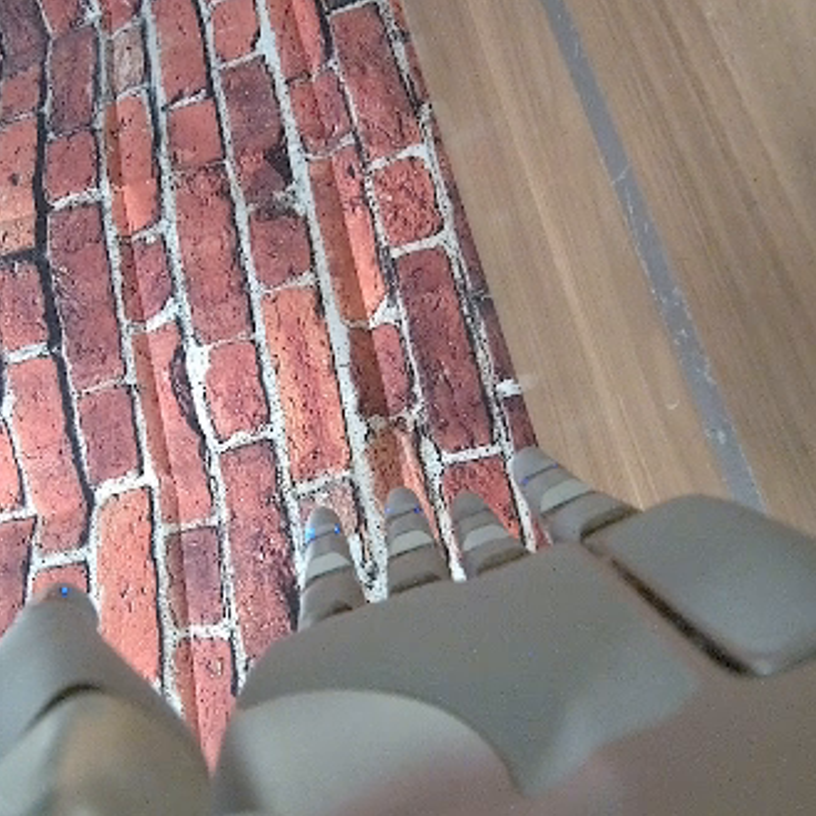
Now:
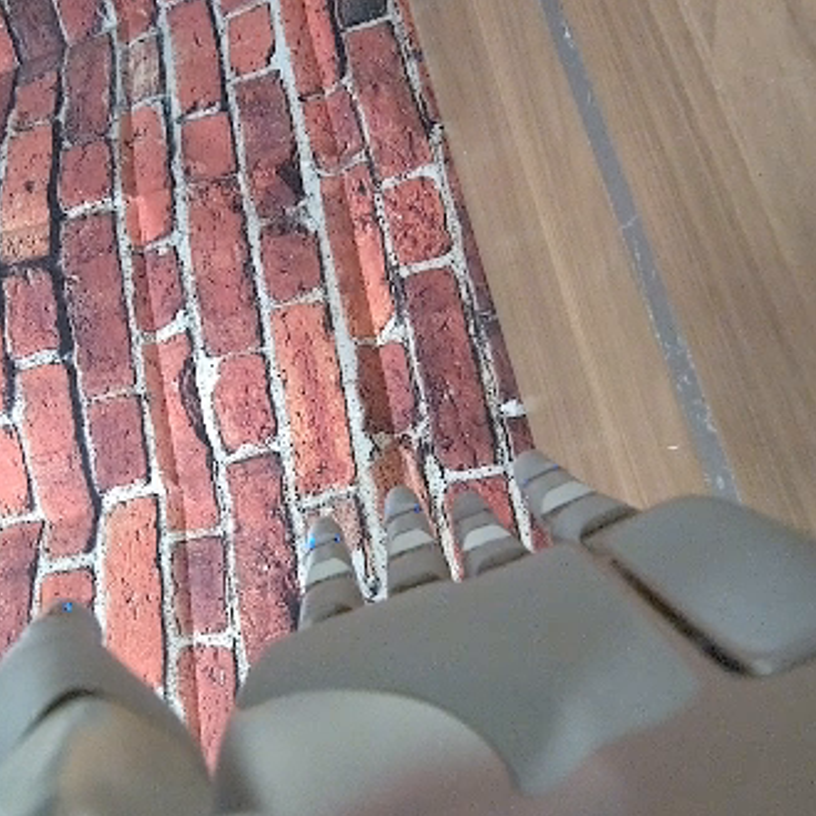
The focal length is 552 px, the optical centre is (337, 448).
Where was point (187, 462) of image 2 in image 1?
[179, 452]
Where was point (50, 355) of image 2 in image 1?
[38, 348]
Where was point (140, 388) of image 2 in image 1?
[130, 378]
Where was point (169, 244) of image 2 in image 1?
[157, 232]
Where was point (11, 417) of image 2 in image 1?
[1, 413]
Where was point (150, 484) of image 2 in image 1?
[142, 476]
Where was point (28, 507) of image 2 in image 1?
[20, 503]
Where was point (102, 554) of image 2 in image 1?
[96, 548]
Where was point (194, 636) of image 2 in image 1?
[190, 628]
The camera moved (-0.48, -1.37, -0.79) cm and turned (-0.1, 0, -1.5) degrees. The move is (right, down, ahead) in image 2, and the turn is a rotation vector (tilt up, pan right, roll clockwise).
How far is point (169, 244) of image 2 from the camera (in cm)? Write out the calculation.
In image 1: (157, 232)
Lens distortion: small, but non-square pixels can throw off triangulation
Depth by eye ≈ 58.6 cm
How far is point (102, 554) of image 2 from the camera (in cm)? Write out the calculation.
In image 1: (96, 548)
Lens distortion: small, but non-square pixels can throw off triangulation
Depth by eye ≈ 54.9 cm
